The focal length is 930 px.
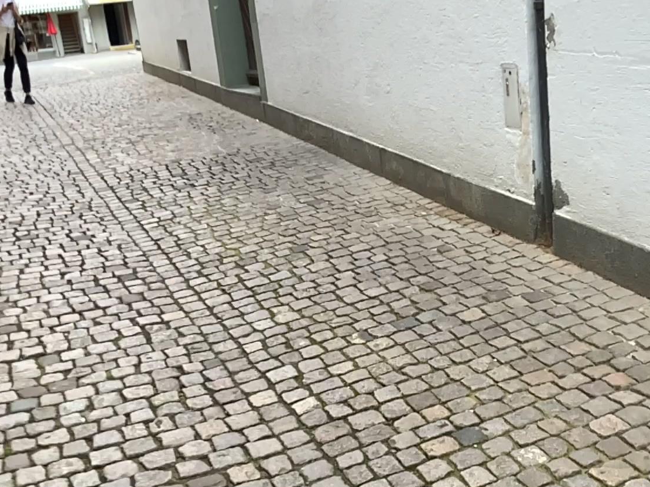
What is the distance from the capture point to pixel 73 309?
414 centimetres

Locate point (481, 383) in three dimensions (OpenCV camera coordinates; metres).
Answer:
(0.51, 0.46, 3.01)

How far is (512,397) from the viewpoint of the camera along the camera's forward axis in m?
2.90

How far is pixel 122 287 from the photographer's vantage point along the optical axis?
437 centimetres

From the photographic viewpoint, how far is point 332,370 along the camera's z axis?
10.7ft

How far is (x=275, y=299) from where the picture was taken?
4.01 meters

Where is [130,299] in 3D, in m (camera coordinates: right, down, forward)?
(-0.86, 0.25, 4.19)

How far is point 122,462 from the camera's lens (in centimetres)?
280

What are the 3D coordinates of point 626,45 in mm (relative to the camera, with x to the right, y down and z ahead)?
(1095, -718, 3336)

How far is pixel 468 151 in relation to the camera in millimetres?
4701

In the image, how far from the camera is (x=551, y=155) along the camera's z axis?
3.96 m

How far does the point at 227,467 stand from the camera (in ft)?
8.96

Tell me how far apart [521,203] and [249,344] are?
59.0 inches
